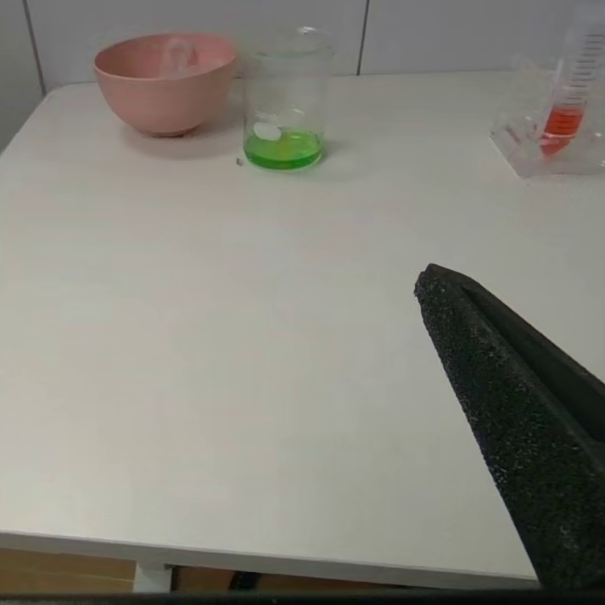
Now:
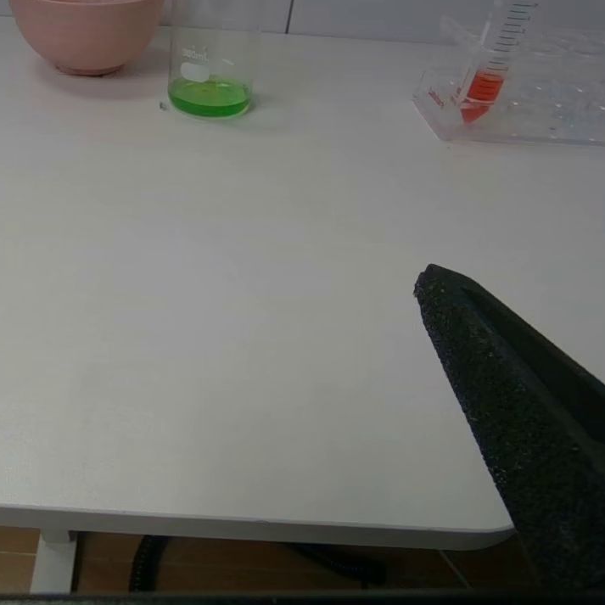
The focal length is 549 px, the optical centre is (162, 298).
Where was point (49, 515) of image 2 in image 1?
[146, 546]
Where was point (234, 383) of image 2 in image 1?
[309, 429]
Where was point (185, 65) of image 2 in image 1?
[257, 125]
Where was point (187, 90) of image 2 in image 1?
[261, 145]
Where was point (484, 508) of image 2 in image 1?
hidden
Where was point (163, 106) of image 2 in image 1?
[239, 161]
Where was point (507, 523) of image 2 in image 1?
hidden
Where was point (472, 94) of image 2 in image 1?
[549, 130]
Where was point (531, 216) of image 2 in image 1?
out of view
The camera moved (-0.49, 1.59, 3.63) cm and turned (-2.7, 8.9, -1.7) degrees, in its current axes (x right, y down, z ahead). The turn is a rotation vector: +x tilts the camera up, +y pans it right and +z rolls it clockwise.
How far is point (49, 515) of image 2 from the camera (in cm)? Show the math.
Same point in image 1: (146, 546)
Lens distortion: small
Without the rotation = (146, 546) rotated by (2.7, -8.9, 1.7) degrees = (54, 518)
Shift in x = 54 - 49 = 5 px, too small to triangulate
Depth ~ 22.0 cm
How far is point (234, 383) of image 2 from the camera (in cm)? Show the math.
Same point in image 1: (309, 429)
Lens distortion: small
Without the rotation = (309, 429) rotated by (2.7, -8.9, 1.7) degrees = (216, 402)
Shift in y = 402 - 383 = 19 px
Pixels from centre = 402 - 298 = 104 px
Depth = (focal length * move down - pixels from centre * move ahead) / shift = (549 * 1.59 - 104 * 3.63) / 19 = (872.91 - 377.52) / 19 = 495.39 / 19 = 26.1 cm
